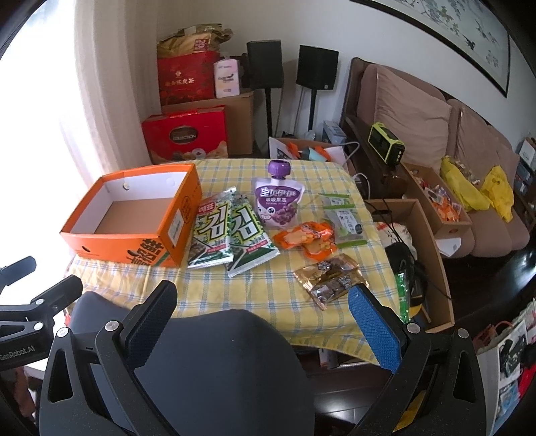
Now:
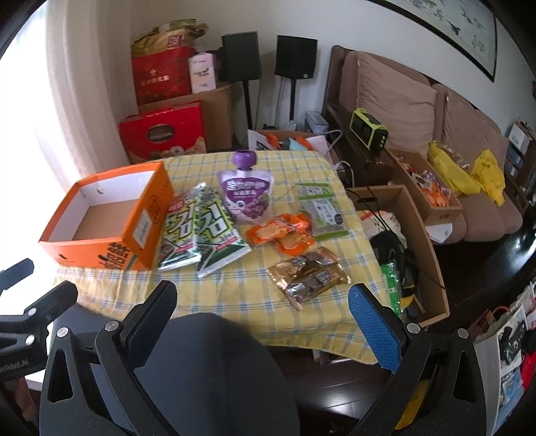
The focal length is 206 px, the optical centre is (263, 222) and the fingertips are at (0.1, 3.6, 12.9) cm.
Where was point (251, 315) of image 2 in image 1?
[278, 313]
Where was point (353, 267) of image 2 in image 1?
[371, 274]
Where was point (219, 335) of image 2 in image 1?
[252, 330]
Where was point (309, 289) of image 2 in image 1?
[332, 292]
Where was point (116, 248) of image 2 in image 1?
[149, 244]
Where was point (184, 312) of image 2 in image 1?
[214, 308]
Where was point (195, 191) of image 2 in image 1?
[225, 195]
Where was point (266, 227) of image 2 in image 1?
[293, 233]
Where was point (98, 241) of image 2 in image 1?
[128, 237]
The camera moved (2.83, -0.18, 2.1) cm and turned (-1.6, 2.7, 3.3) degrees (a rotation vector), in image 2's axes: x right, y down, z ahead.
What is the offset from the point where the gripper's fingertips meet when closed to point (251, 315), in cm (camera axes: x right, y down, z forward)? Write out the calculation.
Match in image 1: (278, 313)
Lens distortion: too large to triangulate
Depth by eye ≈ 22.2 cm
Right of the camera ≈ -1.4 cm
Down from the camera ≈ 10.7 cm
From the fingertips = (right, down, depth) − fingertips = (-1.4, 10.7, 22.2) − (0.1, 3.6, 12.9) = (-1.5, 7.1, 9.3) cm
Between the fingers? no
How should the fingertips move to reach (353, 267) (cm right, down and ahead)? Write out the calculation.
Match in image 1: (371, 274)
Lens distortion: too large to triangulate
Depth by eye ≈ 26.9 cm
Right of the camera ≈ 13.0 cm
Down from the camera ≈ 6.4 cm
From the fingertips = (right, down, depth) − fingertips = (13.0, 6.4, 26.9) − (0.1, 3.6, 12.9) = (12.9, 2.8, 14.0) cm
Between the fingers? no
